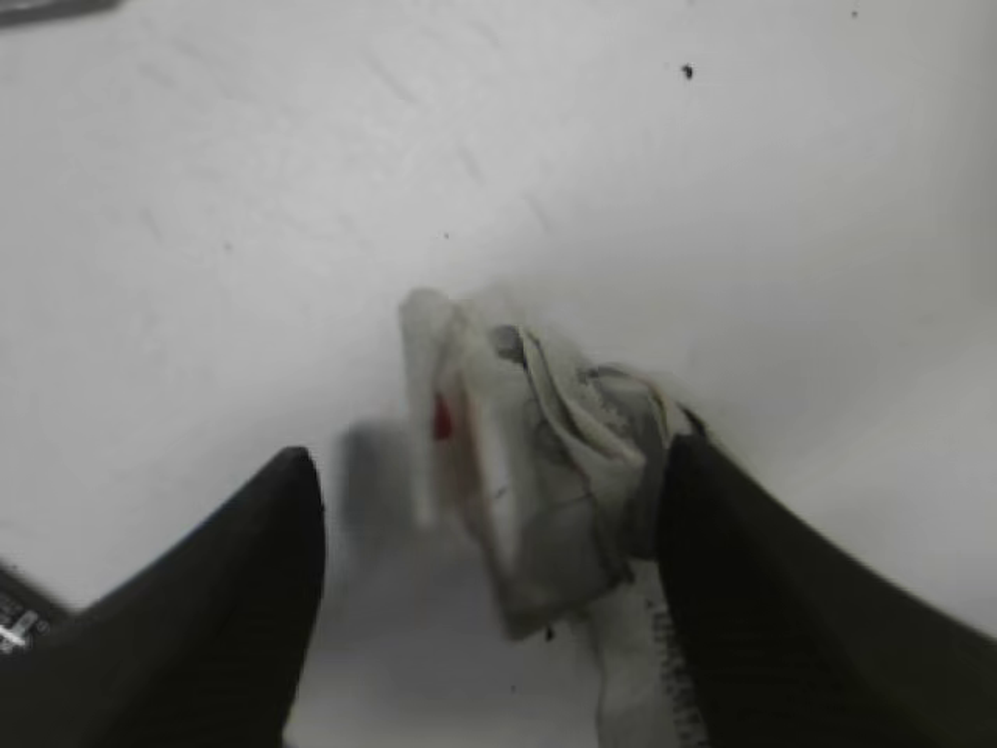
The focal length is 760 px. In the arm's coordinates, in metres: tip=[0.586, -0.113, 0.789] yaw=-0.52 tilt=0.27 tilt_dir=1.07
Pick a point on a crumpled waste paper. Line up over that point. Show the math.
Crumpled waste paper: at (546, 468)
Spot straight below the gripper: (495, 505)
Error right in the image ≈ 0.008 m
Error up in the image ≈ 0.007 m
Image right, in the arm's axes = (cos(yaw), sin(yaw)) = (cos(-0.52), sin(-0.52)) = (0.868, -0.497)
Image up, in the arm's axes = (-sin(yaw), cos(yaw)) = (0.497, 0.868)
Move = error right * image right + error up * image up = 0.008 * (0.868, -0.497) + 0.007 * (0.497, 0.868) = (0.010, 0.002) m
New position = tip + move = (0.586, -0.113) + (0.010, 0.002) = (0.596, -0.111) m
Length of the move = sqrt(0.010^2 + 0.002^2) = 0.010 m
Lined up already (within 0.02 m)? 0.010 < 0.02, so yes
